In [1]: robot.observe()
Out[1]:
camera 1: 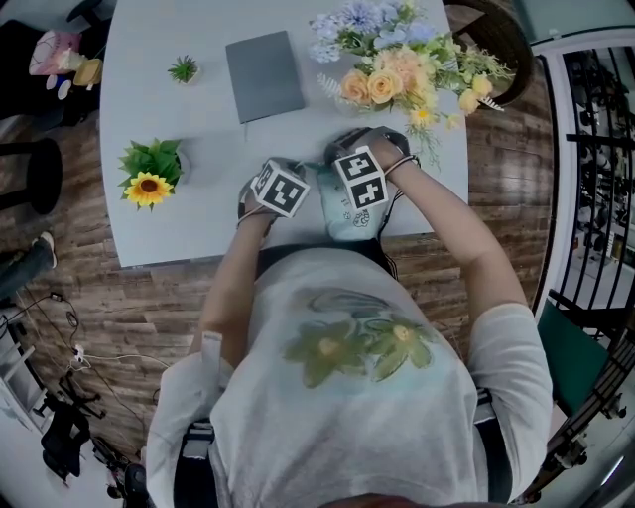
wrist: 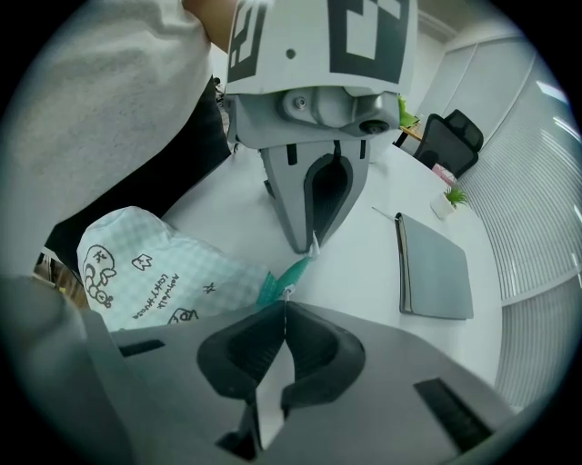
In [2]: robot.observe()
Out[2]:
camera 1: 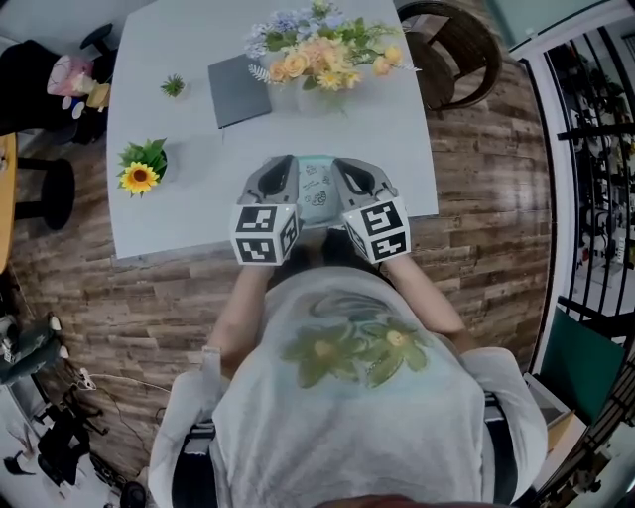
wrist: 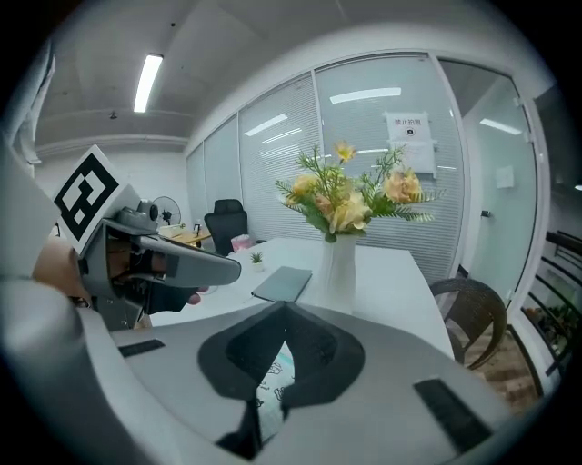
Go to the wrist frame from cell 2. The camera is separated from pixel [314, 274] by 53.8 centimetres.
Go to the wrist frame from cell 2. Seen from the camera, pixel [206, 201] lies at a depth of 216.5 centimetres.
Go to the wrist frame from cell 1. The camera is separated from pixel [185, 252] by 10.4 centimetres.
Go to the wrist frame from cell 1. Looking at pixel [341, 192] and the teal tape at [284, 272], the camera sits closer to pixel [341, 192].
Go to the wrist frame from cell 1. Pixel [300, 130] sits 6.4 centimetres from the camera.
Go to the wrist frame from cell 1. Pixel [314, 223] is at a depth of 13.1 centimetres.
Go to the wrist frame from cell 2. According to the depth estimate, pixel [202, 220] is 240.1 centimetres from the camera.
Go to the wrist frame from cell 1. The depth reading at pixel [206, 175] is 19.3 centimetres.
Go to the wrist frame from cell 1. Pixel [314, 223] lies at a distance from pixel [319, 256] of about 4.0 centimetres.
